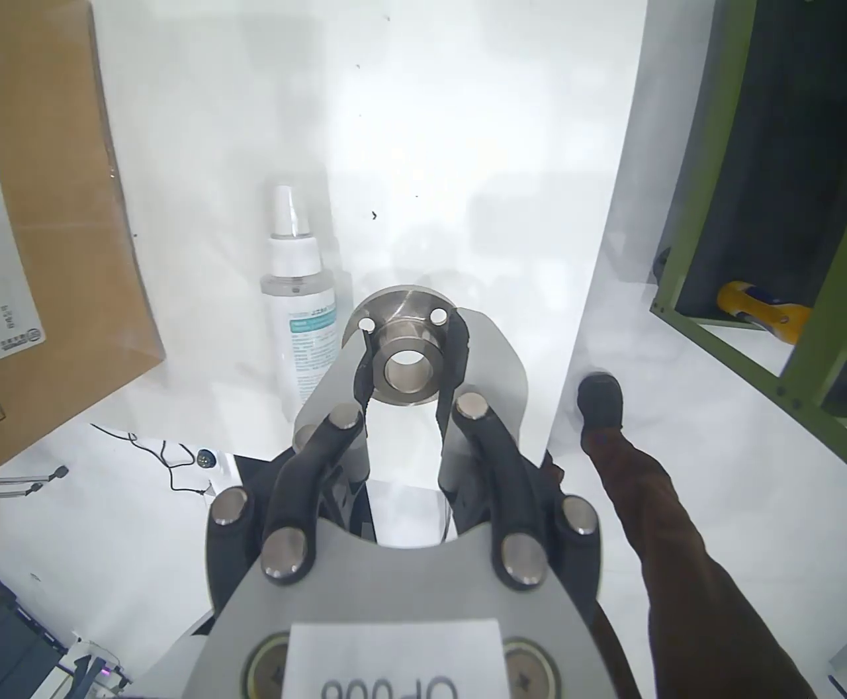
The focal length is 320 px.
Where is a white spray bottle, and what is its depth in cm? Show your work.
Pixel: (302, 310)
Edges: (266, 306), (335, 293)
Size in pixels = √((335 - 266)² + (306 - 293)²) = 70 px
Physical size ≈ 3.6 cm
Depth = focal length · physical size / size in pixels = 320 · 3.6 / 70 = 16.5 cm
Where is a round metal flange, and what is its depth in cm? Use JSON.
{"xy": [403, 308], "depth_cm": 12.0}
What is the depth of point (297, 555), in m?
0.06
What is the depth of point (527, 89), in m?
0.14
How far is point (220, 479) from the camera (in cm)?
72.5
